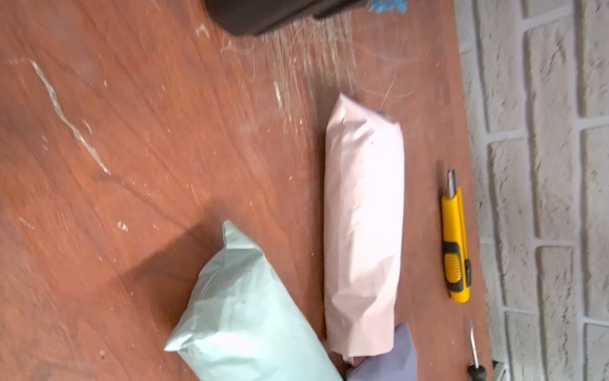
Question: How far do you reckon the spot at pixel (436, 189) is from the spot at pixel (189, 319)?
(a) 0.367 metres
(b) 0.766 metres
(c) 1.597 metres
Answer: (a) 0.367 metres

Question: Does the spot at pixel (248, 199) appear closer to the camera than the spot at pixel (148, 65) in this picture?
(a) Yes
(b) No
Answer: (b) No

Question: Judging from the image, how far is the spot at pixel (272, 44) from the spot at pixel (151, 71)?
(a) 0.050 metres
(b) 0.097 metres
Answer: (b) 0.097 metres

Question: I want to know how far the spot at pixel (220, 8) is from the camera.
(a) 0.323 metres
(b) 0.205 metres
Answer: (b) 0.205 metres

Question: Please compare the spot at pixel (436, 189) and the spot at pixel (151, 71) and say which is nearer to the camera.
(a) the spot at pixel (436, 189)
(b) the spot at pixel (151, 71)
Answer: (b) the spot at pixel (151, 71)

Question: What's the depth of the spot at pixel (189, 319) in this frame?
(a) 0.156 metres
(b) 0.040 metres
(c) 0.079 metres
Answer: (a) 0.156 metres

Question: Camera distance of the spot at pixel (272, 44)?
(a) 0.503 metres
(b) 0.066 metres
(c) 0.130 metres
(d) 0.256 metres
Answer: (d) 0.256 metres

